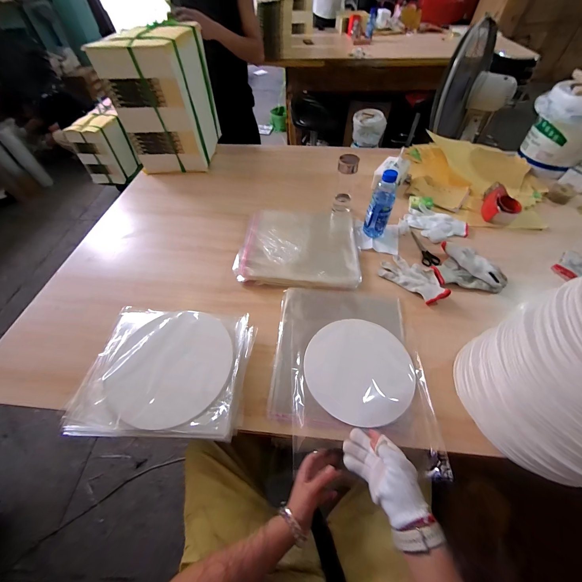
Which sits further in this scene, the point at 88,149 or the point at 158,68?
the point at 88,149

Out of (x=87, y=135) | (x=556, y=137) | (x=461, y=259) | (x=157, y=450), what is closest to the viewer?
(x=461, y=259)

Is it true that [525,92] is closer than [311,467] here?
No

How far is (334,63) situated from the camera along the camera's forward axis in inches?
76.75

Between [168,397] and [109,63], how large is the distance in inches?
40.47

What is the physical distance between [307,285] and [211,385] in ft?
1.174

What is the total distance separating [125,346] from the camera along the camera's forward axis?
21.25 inches

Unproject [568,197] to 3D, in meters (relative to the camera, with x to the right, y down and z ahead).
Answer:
(0.981, -0.331, 0.901)

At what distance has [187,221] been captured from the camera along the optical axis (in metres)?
0.890

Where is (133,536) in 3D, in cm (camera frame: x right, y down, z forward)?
(-56.6, 88.2, 91.6)

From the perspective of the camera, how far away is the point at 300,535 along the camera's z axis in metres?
0.402

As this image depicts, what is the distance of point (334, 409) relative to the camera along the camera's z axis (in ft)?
1.728

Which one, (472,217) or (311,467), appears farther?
(472,217)

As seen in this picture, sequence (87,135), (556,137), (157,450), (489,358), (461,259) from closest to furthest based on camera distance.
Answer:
(489,358)
(461,259)
(556,137)
(157,450)
(87,135)

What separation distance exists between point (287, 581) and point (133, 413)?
1.222 feet

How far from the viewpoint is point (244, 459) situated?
0.617 meters

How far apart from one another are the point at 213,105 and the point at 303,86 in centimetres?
139.1

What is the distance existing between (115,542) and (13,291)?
1499 mm

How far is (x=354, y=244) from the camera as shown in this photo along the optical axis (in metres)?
0.778

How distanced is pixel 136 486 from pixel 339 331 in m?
1.111

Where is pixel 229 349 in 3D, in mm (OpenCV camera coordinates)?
(-128, 120, 527)

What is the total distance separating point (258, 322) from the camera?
2.133ft

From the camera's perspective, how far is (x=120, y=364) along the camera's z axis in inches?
20.14
